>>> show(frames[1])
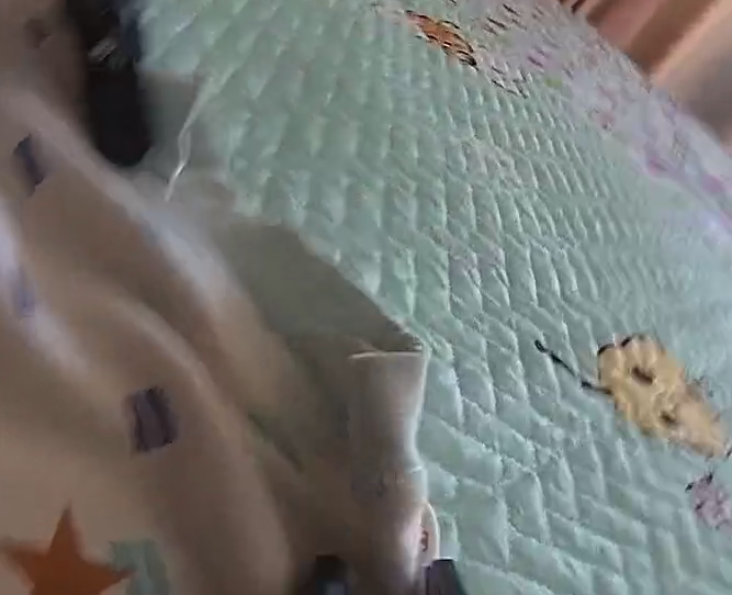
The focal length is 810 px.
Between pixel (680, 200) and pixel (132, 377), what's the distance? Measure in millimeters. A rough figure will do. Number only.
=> 676
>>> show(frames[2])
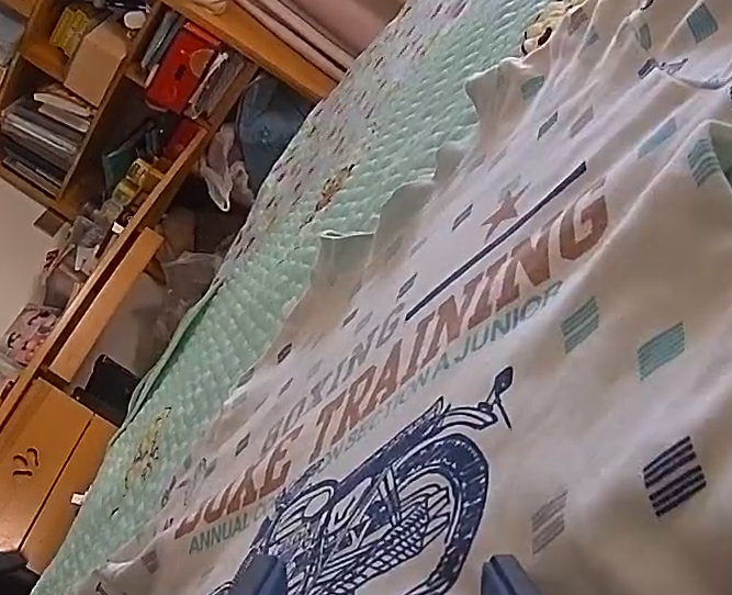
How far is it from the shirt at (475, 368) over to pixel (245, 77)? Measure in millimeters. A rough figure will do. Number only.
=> 2244
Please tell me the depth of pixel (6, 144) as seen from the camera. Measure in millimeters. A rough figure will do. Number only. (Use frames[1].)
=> 189
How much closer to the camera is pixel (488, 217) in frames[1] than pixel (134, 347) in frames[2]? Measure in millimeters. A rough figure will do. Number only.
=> 2088
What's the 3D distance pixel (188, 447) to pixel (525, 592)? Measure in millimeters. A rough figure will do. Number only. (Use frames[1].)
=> 100
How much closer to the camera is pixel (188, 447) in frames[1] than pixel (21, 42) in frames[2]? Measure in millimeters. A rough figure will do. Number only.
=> 2217
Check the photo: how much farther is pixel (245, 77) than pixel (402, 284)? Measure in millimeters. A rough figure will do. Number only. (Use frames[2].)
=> 1982
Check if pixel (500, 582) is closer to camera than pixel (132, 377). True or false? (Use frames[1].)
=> False.
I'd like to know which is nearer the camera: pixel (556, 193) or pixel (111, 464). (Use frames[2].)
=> pixel (556, 193)
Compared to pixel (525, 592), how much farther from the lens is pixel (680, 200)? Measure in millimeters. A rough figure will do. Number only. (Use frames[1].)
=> 531
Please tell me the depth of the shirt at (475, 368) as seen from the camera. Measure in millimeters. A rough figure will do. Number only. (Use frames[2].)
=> 226
